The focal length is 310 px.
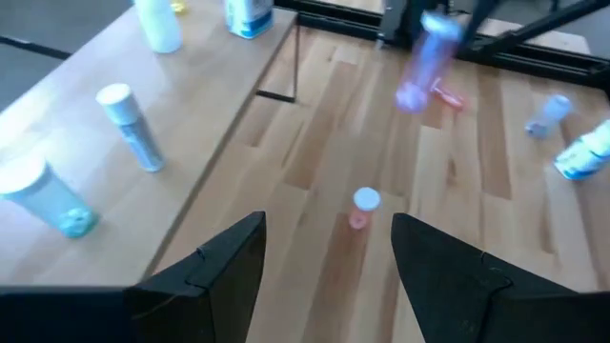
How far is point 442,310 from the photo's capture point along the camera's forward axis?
75mm

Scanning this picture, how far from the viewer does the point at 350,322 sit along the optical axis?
0.318 metres

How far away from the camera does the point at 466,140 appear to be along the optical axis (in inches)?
18.48

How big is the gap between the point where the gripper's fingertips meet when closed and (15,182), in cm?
17.0

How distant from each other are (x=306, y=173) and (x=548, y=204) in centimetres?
32.8

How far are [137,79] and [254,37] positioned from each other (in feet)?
0.429

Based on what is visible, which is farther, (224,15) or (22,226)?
(224,15)

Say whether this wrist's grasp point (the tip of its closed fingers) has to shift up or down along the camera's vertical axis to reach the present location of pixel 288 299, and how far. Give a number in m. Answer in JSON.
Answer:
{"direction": "down", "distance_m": 0.115}

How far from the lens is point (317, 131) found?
46.6 centimetres

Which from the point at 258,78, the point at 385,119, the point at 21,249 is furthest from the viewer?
the point at 385,119

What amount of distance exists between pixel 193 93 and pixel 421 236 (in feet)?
0.861

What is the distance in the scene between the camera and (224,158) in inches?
16.91

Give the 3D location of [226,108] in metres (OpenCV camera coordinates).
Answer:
(-0.073, -0.060, 0.278)

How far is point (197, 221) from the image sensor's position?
37.4cm

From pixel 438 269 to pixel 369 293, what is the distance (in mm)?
282

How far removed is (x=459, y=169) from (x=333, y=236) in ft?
0.703

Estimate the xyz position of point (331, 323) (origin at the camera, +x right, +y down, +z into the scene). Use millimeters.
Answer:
(25, 154, 317)

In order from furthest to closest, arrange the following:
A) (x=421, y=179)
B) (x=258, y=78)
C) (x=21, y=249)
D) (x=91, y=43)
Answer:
(x=421, y=179) → (x=91, y=43) → (x=258, y=78) → (x=21, y=249)

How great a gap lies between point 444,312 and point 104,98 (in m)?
0.204

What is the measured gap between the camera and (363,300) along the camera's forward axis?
0.331 m

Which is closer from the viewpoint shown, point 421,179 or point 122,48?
point 122,48

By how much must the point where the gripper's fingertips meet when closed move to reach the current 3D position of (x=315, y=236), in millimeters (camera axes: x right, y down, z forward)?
(0, 56, 261)

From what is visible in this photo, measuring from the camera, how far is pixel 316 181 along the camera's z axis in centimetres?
41.5

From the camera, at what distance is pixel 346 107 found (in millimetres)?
500

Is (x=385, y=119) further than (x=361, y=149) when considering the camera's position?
Yes

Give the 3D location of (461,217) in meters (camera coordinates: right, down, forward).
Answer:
(0.198, 0.056, 0.393)

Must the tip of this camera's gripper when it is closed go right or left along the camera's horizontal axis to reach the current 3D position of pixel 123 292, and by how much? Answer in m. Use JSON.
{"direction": "left", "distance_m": 0.031}
